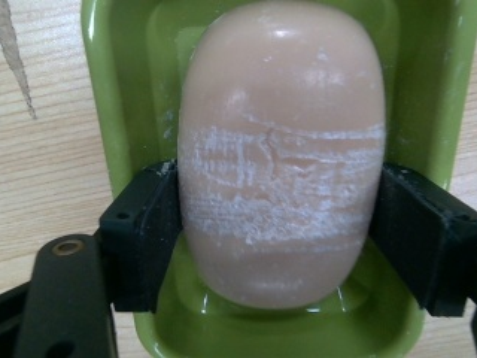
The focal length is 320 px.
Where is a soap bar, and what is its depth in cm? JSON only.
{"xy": [282, 134], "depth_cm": 7.1}
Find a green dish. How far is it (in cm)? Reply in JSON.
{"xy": [142, 33], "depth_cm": 9.3}
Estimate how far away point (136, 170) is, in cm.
8.2
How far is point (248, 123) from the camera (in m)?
0.07
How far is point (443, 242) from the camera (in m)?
0.06
